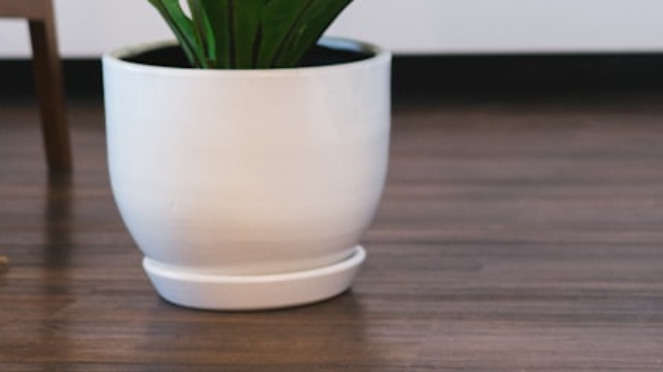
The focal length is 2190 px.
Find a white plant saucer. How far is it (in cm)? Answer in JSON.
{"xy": [253, 285], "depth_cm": 242.0}
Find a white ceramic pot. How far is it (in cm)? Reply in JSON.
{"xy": [248, 175], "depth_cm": 239.4}
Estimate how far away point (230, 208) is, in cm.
239.5
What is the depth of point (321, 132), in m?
2.422
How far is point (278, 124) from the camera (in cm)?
240.2
